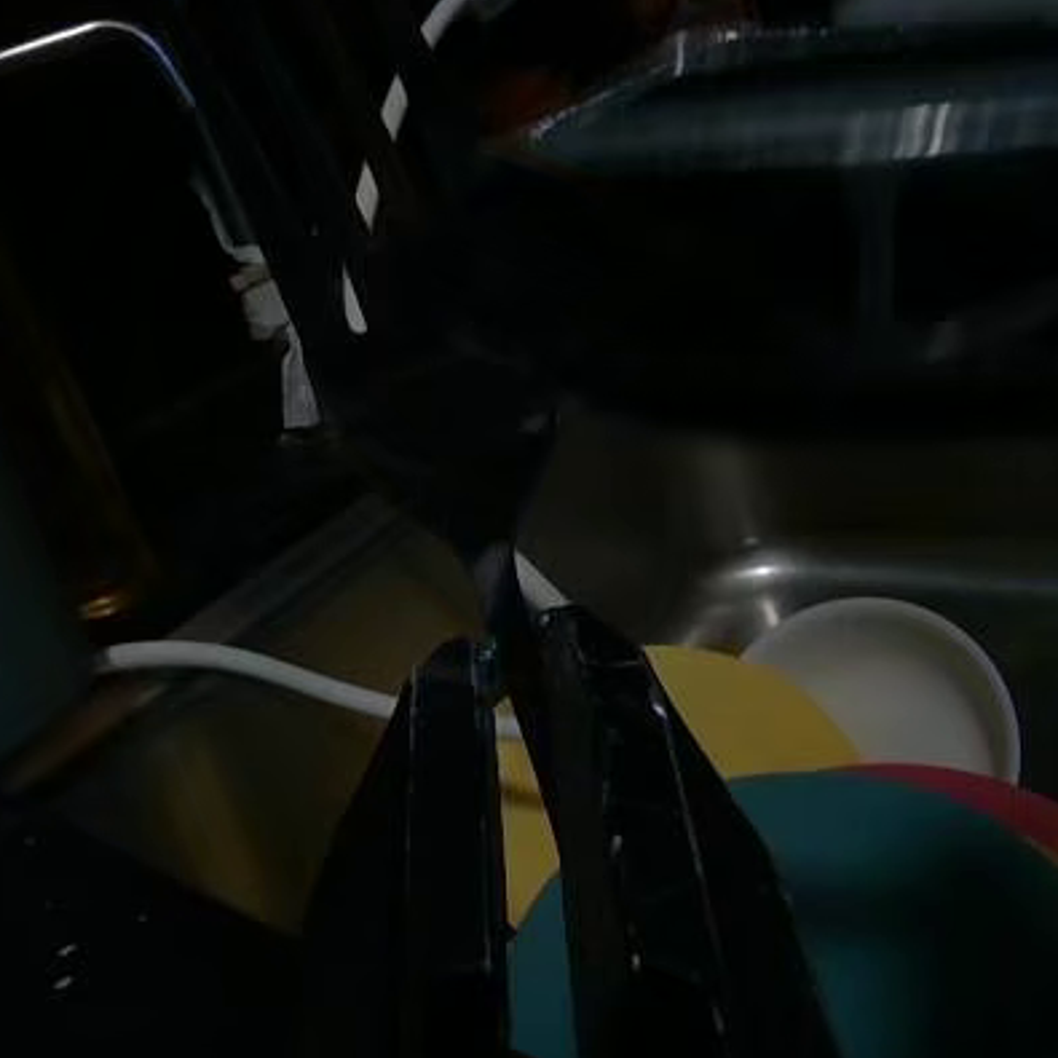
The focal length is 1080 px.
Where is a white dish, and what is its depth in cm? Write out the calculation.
Pixel: (917, 692)
Edges: (810, 608), (1016, 779)
Size in pixels = √((1016 − 810)² + (779 − 608)²) = 268 px
True size ≈ 11.8 cm
Distance = focal length × true size ÷ size in pixels = 1080 × 11.8 ÷ 268 = 47.6 cm
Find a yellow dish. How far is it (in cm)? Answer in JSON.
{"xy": [762, 716], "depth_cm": 52.3}
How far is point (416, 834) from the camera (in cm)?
8.0
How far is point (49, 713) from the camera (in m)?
0.396
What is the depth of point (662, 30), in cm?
69.5
